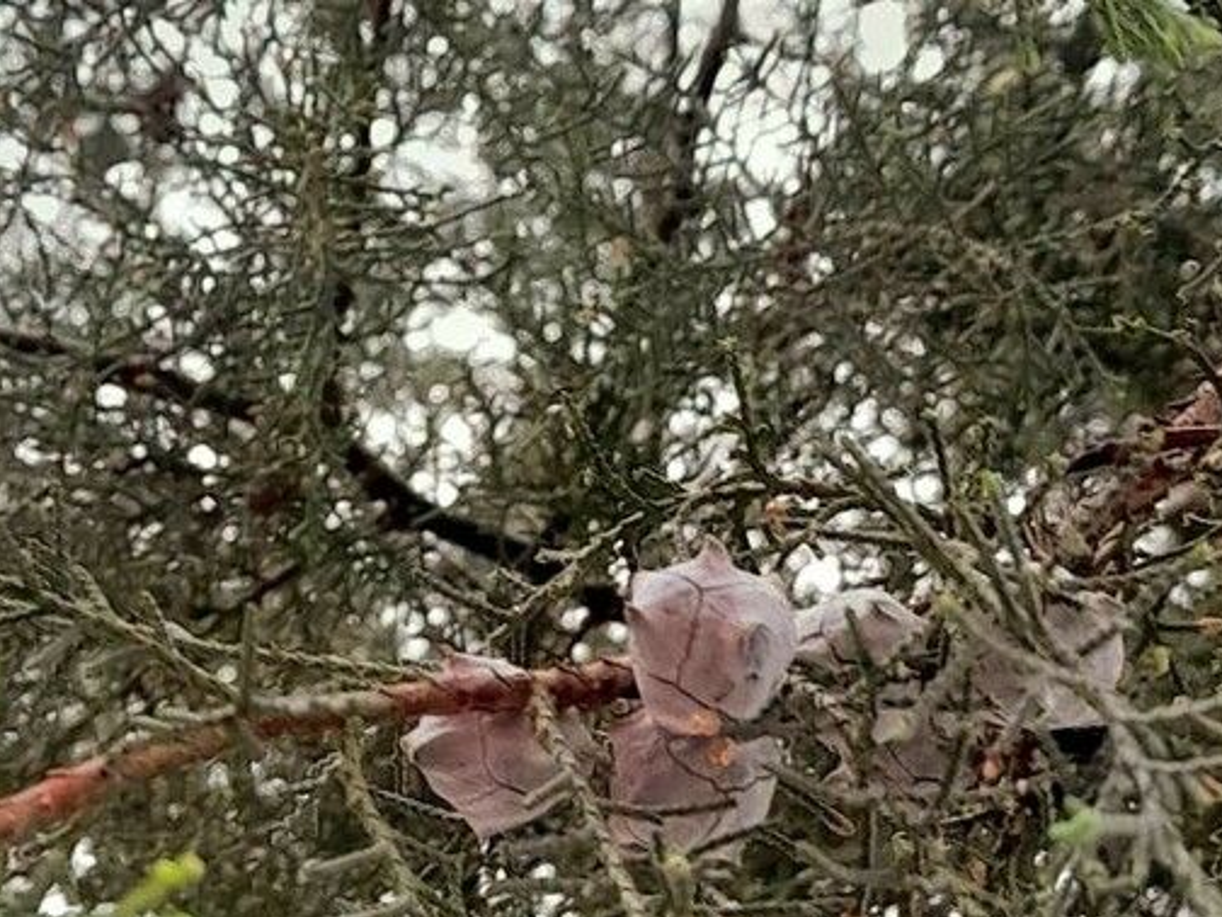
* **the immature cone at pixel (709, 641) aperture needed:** 13 mm.
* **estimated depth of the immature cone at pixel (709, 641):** 261 mm.
